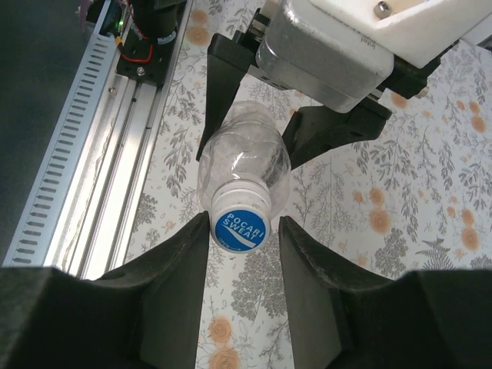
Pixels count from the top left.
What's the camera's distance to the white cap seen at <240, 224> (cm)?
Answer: 14
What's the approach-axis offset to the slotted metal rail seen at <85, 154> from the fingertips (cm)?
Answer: 21
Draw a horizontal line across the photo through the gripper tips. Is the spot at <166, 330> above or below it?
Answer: below
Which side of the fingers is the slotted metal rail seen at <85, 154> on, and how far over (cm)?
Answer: 22 to the left
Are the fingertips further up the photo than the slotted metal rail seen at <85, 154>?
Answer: no
